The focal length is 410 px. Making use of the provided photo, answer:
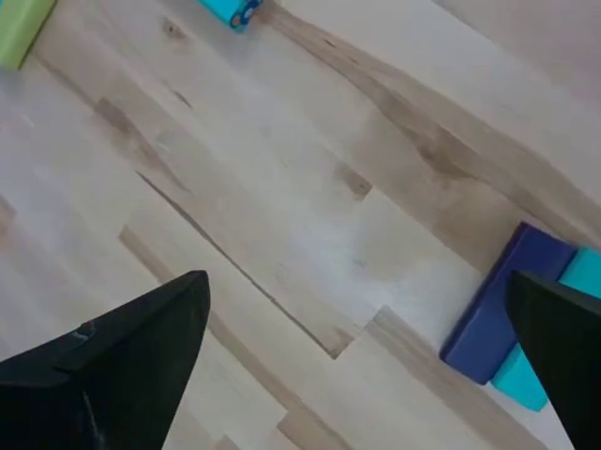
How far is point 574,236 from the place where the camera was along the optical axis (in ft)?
0.58

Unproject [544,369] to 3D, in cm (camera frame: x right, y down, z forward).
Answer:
(5.6, 3.3, 8.9)

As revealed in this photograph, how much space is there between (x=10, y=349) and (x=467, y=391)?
1.056ft

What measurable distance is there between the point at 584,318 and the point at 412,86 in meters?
0.15

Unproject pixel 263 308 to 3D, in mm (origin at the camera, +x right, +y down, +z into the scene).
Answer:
(-21, 48, 238)

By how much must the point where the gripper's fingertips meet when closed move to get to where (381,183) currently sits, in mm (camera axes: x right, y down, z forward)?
(24, -40, 100)

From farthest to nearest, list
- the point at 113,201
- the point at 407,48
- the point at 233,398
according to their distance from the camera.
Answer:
the point at 113,201 → the point at 233,398 → the point at 407,48

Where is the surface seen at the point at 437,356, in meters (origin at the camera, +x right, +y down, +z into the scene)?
(0.070, 0.067, 0.203)

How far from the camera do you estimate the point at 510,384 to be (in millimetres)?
178

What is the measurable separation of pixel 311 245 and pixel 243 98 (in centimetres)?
9.2

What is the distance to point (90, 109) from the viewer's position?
274mm

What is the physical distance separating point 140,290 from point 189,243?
0.163 ft

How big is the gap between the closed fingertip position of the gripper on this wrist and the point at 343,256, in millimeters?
110

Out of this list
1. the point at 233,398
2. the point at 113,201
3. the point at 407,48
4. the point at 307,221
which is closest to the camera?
the point at 407,48

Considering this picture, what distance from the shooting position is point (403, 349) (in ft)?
0.69

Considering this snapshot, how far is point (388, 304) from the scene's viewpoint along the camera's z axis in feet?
0.69

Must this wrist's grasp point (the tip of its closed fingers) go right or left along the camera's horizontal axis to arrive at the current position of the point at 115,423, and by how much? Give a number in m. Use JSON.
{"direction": "left", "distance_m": 0.048}

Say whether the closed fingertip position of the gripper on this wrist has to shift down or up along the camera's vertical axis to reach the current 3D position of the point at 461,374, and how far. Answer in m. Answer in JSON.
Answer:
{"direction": "down", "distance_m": 0.058}

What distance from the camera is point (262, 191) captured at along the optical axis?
0.23 metres

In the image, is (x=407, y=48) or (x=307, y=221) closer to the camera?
(x=407, y=48)

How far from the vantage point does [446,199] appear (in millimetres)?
197

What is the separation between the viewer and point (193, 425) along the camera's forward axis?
0.26 meters

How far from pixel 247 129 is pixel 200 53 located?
2.15 inches

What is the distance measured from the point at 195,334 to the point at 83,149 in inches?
8.99

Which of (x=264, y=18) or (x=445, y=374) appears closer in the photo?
(x=445, y=374)

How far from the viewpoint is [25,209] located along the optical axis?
0.30 meters

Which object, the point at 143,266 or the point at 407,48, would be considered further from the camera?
the point at 143,266
